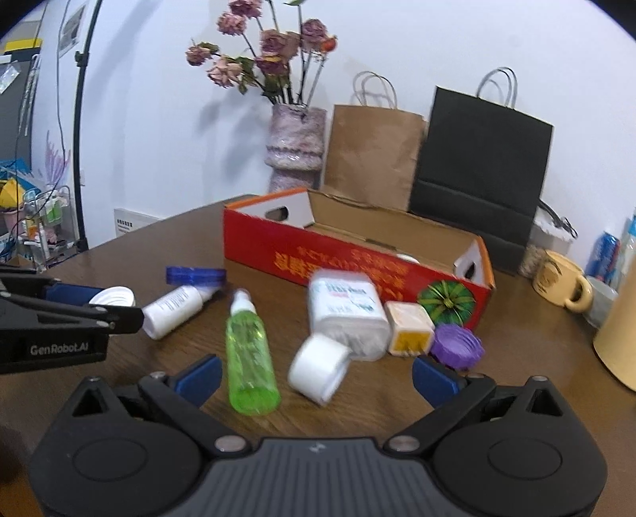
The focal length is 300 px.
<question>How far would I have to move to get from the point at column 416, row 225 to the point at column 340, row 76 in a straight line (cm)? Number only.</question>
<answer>42.7</answer>
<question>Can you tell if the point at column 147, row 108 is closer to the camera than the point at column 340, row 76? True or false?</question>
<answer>false</answer>
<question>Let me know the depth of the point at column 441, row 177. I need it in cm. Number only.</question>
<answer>50.2</answer>
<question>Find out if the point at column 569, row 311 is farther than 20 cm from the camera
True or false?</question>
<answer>true</answer>
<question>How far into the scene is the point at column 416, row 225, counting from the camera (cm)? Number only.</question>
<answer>47.4</answer>
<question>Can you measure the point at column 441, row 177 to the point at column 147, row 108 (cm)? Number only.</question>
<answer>101.3</answer>
